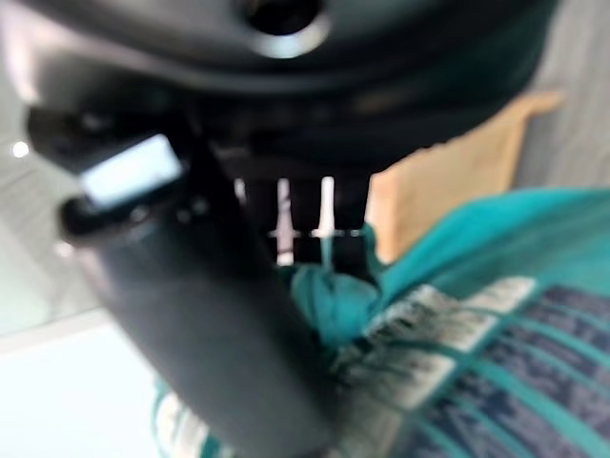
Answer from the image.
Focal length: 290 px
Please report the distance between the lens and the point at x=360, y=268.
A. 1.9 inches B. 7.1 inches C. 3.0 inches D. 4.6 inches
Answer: D
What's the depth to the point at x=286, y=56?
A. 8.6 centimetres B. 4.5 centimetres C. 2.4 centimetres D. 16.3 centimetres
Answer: B
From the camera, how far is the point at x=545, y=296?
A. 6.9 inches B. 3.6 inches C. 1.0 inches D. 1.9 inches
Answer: B
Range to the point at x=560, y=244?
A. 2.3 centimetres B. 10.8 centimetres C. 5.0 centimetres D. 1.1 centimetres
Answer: B
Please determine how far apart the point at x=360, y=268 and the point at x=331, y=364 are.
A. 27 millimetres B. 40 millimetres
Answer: B
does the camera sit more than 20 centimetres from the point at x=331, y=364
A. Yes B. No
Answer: B
